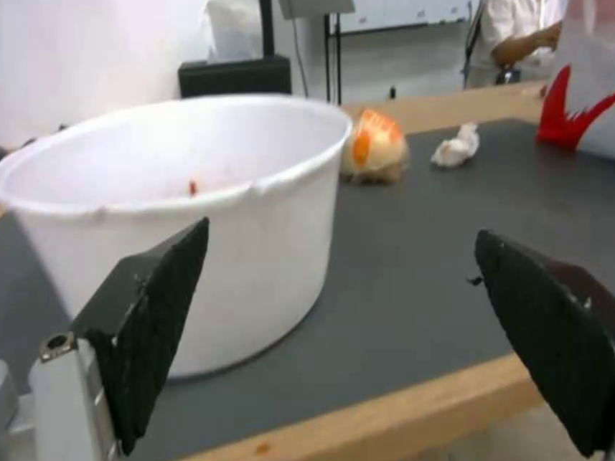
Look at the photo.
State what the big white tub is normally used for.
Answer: A tub like that is normally used for holding or carrying things.
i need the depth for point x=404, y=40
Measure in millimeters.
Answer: 3220 mm
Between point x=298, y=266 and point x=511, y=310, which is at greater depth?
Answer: Point x=298, y=266
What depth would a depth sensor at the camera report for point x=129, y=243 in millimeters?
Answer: 158 mm
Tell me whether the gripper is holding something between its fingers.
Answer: No, there is nothing held between the gripper's fingers.
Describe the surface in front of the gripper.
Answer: It is a dark grey tabletop with a light wooden edge.
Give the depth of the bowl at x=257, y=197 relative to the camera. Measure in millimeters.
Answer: 170 mm
